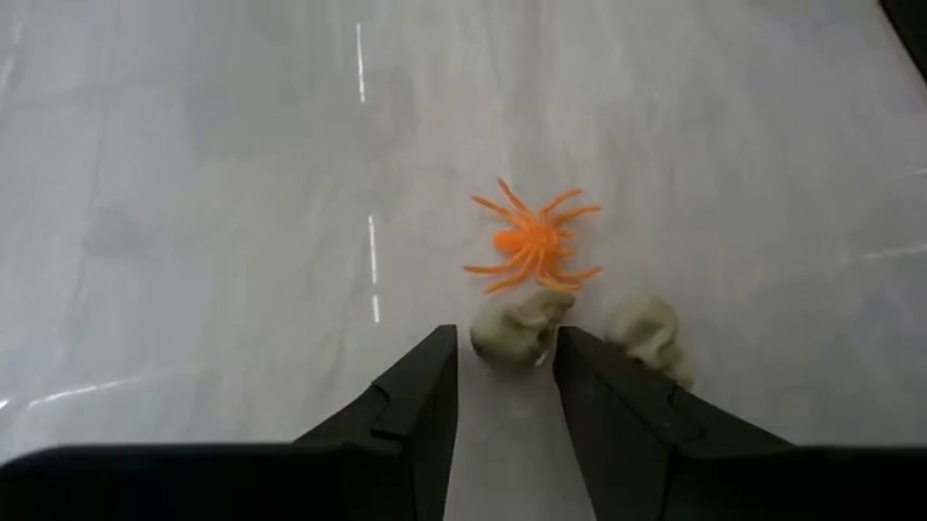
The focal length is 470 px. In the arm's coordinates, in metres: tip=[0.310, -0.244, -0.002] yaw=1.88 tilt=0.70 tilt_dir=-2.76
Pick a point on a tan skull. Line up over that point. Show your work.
Tan skull: at (516, 324)
Where the gripper would land: (511, 346)
Gap right in the picture: about 0.002 m
Gap up in the picture: about 0.005 m
Picture right, in the arm's axes = (cos(yaw), sin(yaw)) = (cos(1.88), sin(1.88)) = (-0.304, 0.953)
Picture up, in the arm's axes = (-sin(yaw), cos(yaw)) = (-0.953, -0.304)
Move = gap right * picture right + gap up * picture up = 0.002 * (-0.304, 0.953) + 0.005 * (-0.953, -0.304) = (-0.005, 0.000) m
New position = tip + move = (0.310, -0.244) + (-0.005, 0.000) = (0.305, -0.244) m
Length of the move = sqrt((-0.005)^2 + 0.000^2) = 0.005 m
Lined up before the move (within 0.02 m)? 0.005 < 0.02, so yes
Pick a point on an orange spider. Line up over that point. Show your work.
Orange spider: at (529, 242)
Where the gripper would land: (511, 346)
Gap right in the picture: about 0.006 m
Gap up in the picture: about 0.025 m
Picture right, in the arm's axes = (cos(yaw), sin(yaw)) = (cos(1.88), sin(1.88)) = (-0.304, 0.953)
Picture up, in the arm's axes = (-sin(yaw), cos(yaw)) = (-0.953, -0.304)
Move = gap right * picture right + gap up * picture up = 0.006 * (-0.304, 0.953) + 0.025 * (-0.953, -0.304) = (-0.026, -0.002) m
New position = tip + move = (0.310, -0.244) + (-0.026, -0.002) = (0.284, -0.246) m
Length of the move = sqrt((-0.026)^2 + (-0.002)^2) = 0.026 m
Lined up before the move (within 0.02 m)? 0.026 >= 0.02, so no
